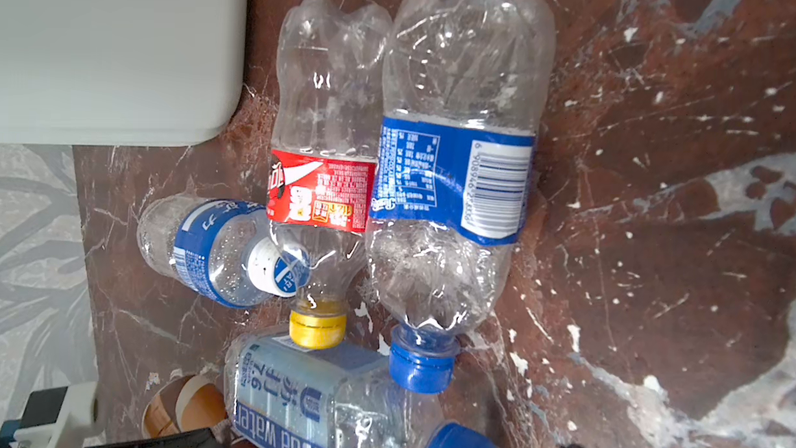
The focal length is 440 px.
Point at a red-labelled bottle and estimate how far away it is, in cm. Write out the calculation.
Pixel: (322, 187)
Edges: (302, 346), (337, 7)
Size in pixels = √((337 − 302)² + (346 − 7)²) = 341 px
Actual size ≈ 15.5 cm
Depth = focal length × actual size ÷ size in pixels = 440 × 15.5 ÷ 341 = 20.0 cm
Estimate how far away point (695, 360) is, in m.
0.150
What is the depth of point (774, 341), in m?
0.136
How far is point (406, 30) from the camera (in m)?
0.162
